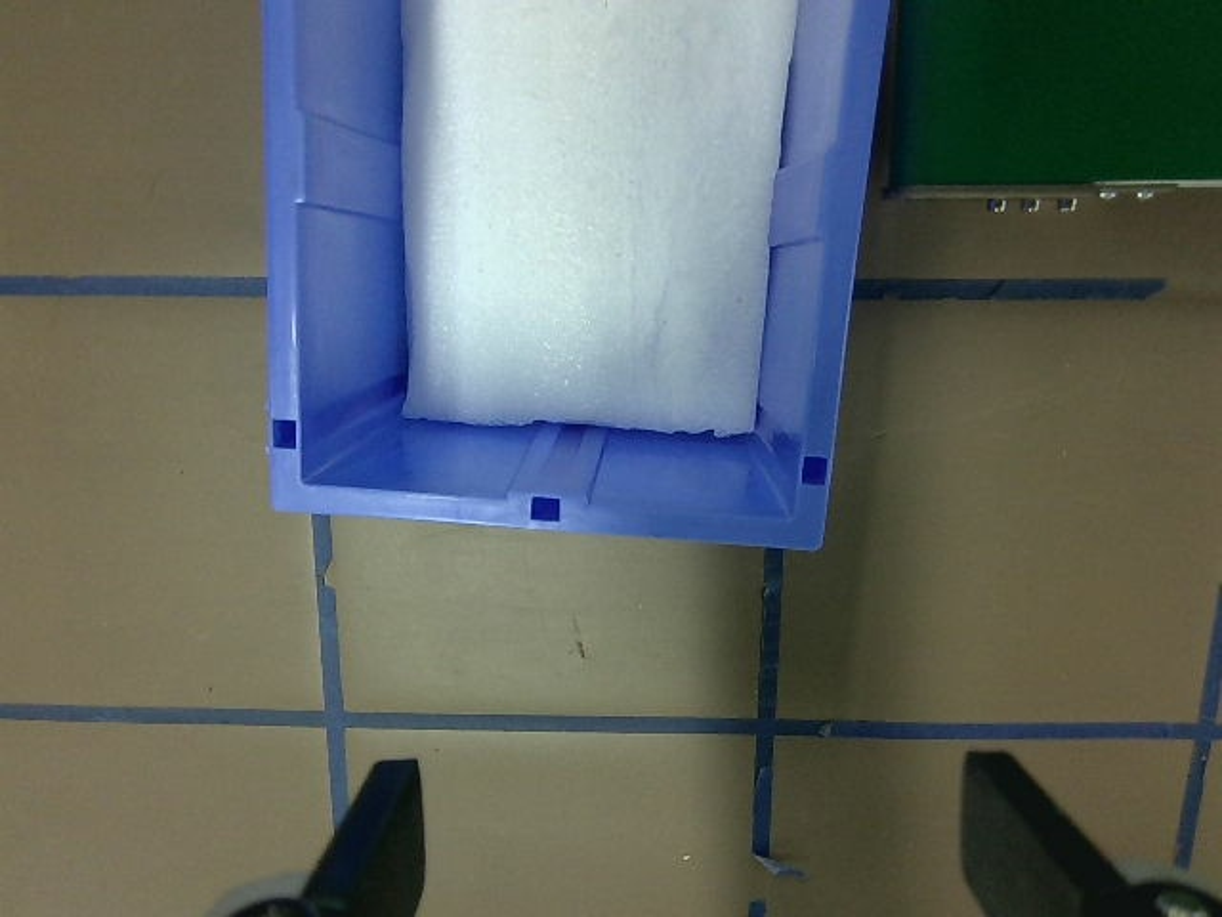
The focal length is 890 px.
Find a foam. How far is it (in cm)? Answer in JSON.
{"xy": [592, 142], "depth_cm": 38.2}
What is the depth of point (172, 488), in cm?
46.3
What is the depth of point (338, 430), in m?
0.349
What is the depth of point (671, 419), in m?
0.411
